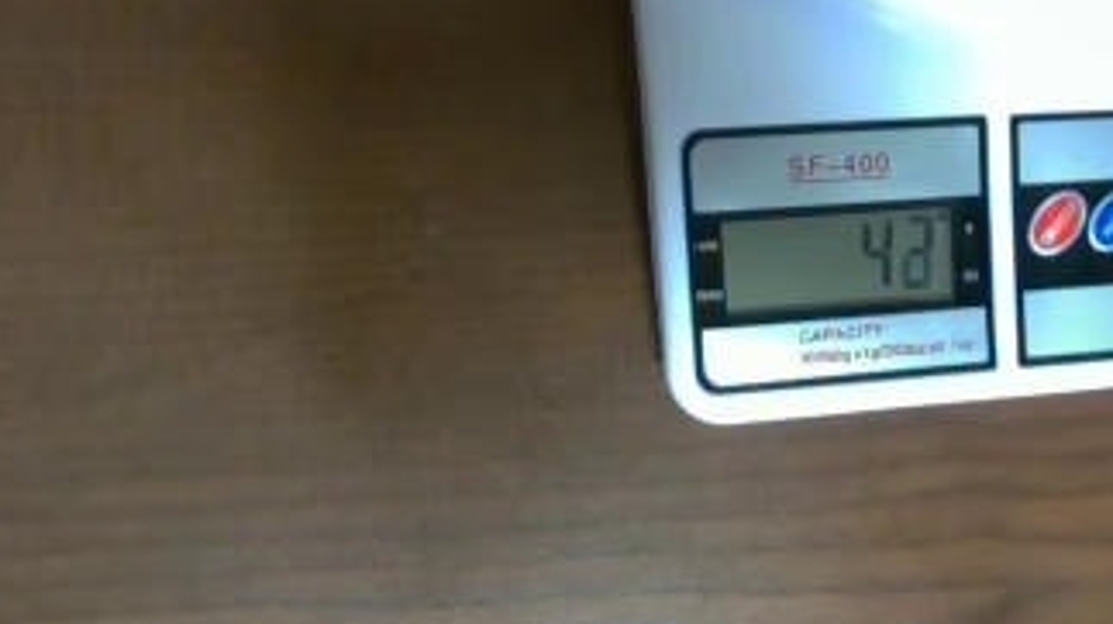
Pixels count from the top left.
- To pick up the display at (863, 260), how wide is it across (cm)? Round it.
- 2 centimeters
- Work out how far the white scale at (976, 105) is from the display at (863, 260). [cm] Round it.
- 4 centimeters
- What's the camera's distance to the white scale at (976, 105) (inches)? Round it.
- 10 inches
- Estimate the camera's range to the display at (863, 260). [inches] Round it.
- 10 inches
